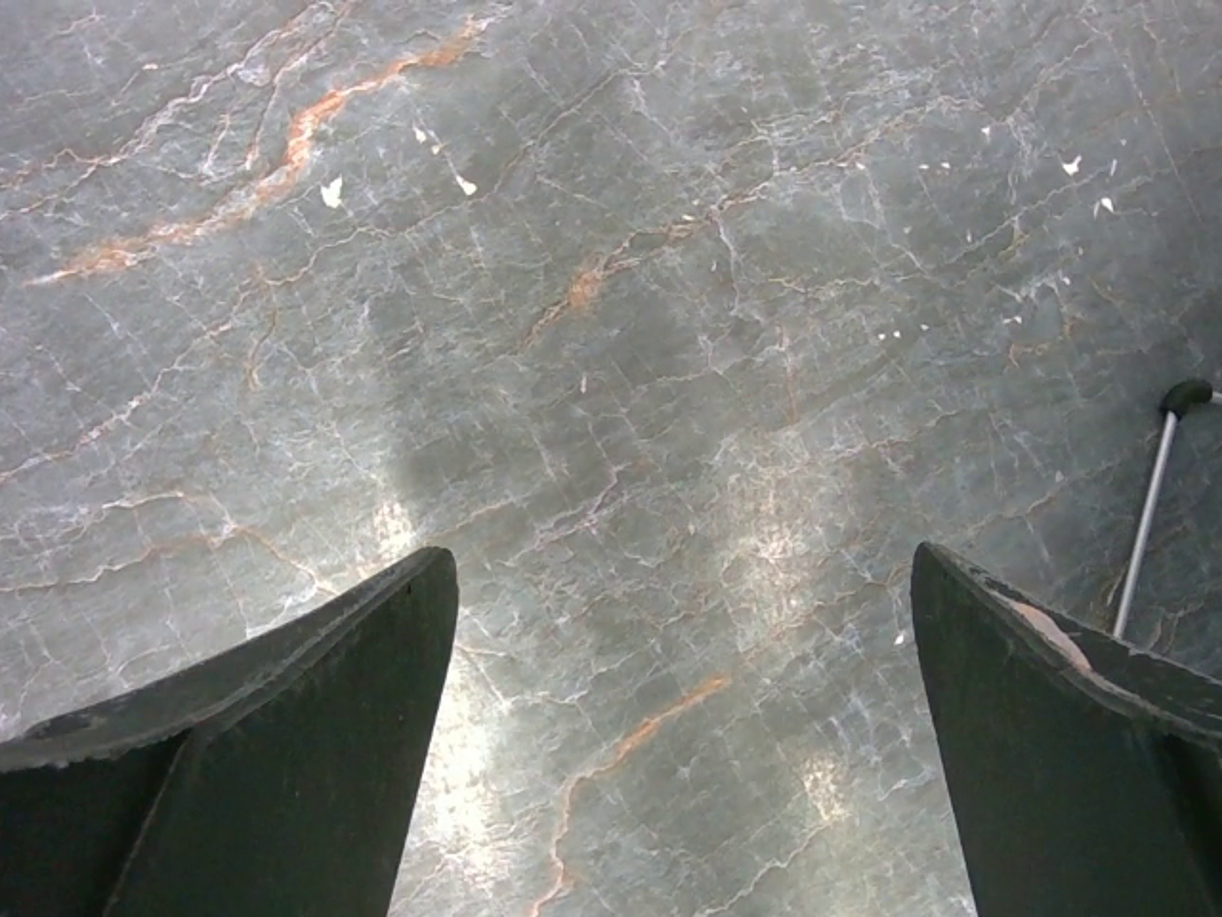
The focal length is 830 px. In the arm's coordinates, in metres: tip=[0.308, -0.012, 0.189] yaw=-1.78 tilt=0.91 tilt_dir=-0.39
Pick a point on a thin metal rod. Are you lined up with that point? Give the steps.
Thin metal rod: pixel (1169, 425)
Where the gripper would land if lowered vertically: (581, 511)
Offset right in the image ≈ 0.279 m
Offset up in the image ≈ 0.036 m
Image right, in the arm's axes = (cos(yaw), sin(yaw)) = (cos(-1.78), sin(-1.78)) = (-0.208, -0.978)
Image up, in the arm's axes = (-sin(yaw), cos(yaw)) = (0.978, -0.208)
Move = offset right × image right + offset up × image up = 0.279 × (-0.208, -0.978) + 0.036 × (0.978, -0.208) = (-0.023, -0.280) m
New position = tip + move = (0.308, -0.012) + (-0.023, -0.280) = (0.285, -0.292) m
Distance to move = √((-0.023)² + (-0.280)²) = 0.281 m
Lined up (within 0.02 m)? 0.281 ≥ 0.02, so no
